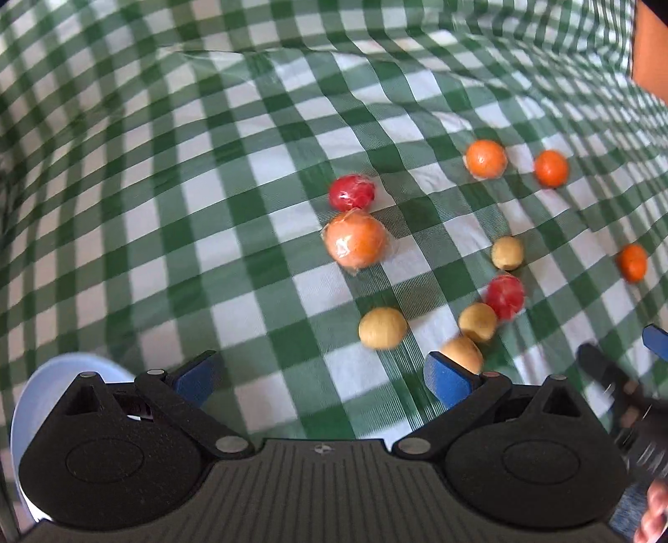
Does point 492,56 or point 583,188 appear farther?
point 492,56

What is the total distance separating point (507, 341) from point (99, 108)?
19.08 inches

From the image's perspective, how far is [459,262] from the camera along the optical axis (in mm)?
210

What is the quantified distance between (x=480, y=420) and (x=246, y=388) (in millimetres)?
146

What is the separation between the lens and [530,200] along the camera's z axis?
0.767 feet

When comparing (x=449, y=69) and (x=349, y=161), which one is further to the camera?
(x=449, y=69)

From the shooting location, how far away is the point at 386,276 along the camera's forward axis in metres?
0.207

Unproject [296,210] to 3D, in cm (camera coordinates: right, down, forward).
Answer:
(-2.2, -5.0, 22.5)

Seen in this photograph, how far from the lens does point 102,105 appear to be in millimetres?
263

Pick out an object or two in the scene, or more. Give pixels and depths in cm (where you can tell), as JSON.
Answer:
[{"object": "green-and-white checked cloth", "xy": [209, 209], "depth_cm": 22.7}, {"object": "pale blue bowl", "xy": [50, 384]}]

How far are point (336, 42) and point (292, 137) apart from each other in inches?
7.46

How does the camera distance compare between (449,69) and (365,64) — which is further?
(449,69)

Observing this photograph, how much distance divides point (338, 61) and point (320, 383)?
11.87 inches

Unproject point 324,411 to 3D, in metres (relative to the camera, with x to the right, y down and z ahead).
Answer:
(-0.001, 0.079, 0.174)

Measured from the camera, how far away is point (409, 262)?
0.691 ft

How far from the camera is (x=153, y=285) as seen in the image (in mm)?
205

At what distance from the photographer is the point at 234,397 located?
17.7 centimetres

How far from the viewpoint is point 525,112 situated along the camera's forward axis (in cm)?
25.7
